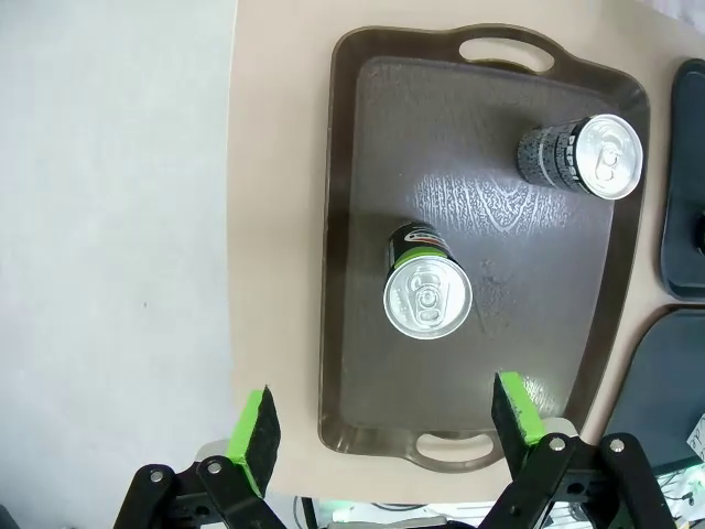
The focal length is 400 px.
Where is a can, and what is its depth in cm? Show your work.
Position in the image: (426, 287)
Edge pixels: (386, 277), (470, 285)
Size in the image = sqrt((470 - 386)**2 + (285 - 277)**2) = 84 px
Real size ~ 5.1 cm
Depth = focal length * real size / size in the image = 400 * 5.1 / 84 = 24.3 cm
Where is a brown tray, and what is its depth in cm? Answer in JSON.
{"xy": [426, 126], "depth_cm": 31.5}
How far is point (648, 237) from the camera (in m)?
0.340
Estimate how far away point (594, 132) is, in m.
0.197
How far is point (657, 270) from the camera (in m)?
0.352
